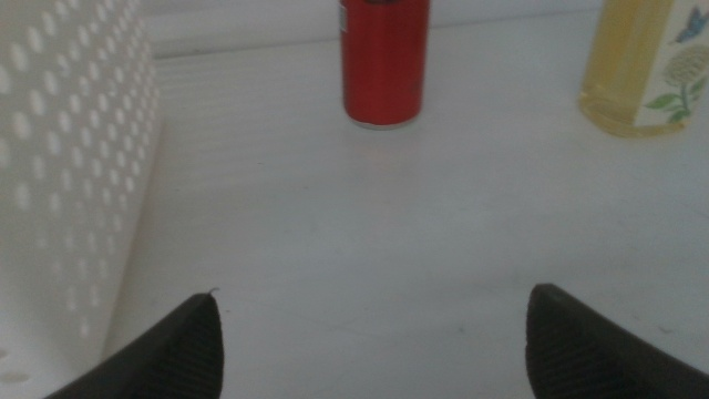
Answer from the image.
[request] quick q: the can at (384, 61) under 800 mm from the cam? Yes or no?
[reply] yes
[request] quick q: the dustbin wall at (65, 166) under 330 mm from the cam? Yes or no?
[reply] yes
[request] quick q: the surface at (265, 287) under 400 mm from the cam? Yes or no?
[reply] yes
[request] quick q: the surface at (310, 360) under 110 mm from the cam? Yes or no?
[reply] no
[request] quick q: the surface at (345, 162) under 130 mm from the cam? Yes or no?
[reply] no
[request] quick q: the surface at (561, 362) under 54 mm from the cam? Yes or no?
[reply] no
